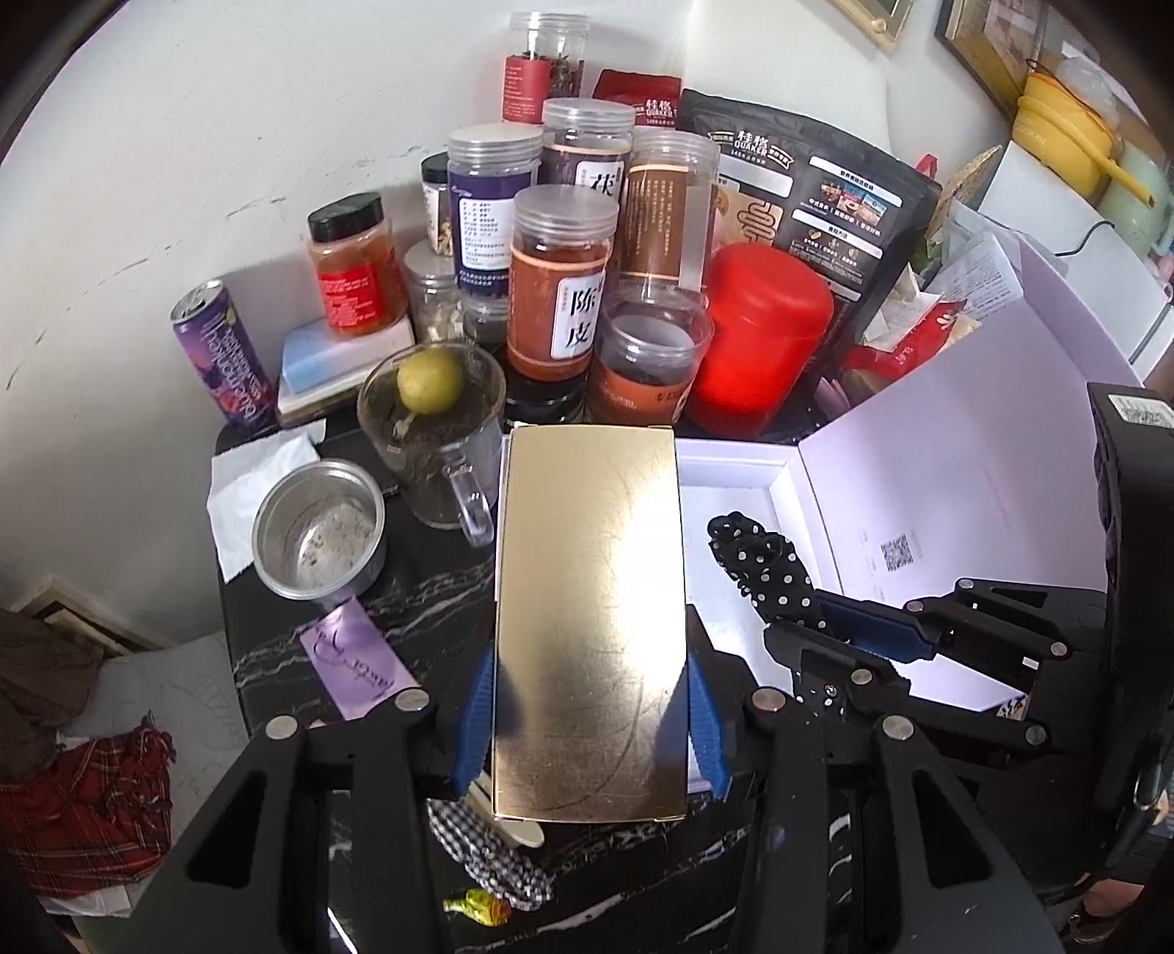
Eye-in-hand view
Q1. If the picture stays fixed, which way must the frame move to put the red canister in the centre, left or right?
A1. right

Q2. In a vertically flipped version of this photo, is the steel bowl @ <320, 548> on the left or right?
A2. left

